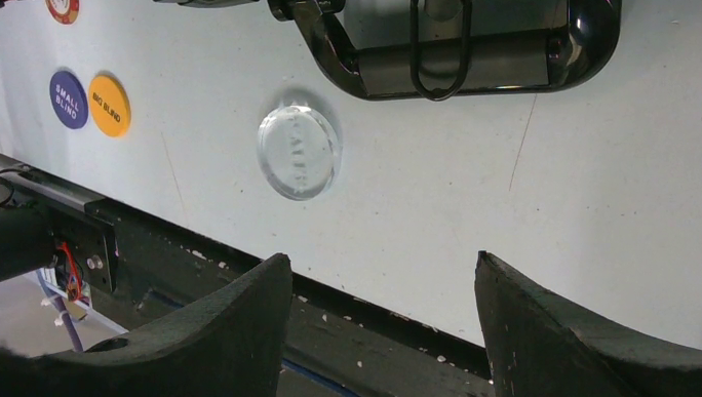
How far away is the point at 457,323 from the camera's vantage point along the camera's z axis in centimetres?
24.8

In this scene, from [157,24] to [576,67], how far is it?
0.27 m

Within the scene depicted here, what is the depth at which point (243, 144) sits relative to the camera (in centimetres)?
30.1

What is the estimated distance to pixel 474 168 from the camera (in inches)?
8.67

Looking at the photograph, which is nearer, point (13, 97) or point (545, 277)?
point (545, 277)

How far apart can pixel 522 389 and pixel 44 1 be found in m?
0.45

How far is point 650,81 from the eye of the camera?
17.1 centimetres

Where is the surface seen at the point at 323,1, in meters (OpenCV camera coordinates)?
(-0.011, -0.086, 0.197)

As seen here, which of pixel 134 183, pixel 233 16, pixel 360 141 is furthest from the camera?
pixel 134 183

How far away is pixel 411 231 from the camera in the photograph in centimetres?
25.0

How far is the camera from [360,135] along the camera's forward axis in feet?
0.82

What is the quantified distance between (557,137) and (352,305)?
0.16m

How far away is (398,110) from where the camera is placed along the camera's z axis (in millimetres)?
234

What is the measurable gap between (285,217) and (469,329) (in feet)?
0.45

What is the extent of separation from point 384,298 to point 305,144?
10.6 cm

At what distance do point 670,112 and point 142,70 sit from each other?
0.33 meters

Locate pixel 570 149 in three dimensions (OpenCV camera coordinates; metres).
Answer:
(0.100, -0.022, 0.194)

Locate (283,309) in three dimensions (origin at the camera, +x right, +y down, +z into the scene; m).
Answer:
(-0.021, 0.034, 0.138)

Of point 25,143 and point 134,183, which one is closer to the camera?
point 134,183

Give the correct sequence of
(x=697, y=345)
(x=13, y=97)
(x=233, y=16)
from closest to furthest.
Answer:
(x=697, y=345) → (x=233, y=16) → (x=13, y=97)

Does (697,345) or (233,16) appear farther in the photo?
(233,16)

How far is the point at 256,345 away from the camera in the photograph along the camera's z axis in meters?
0.11

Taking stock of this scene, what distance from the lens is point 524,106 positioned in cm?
20.0
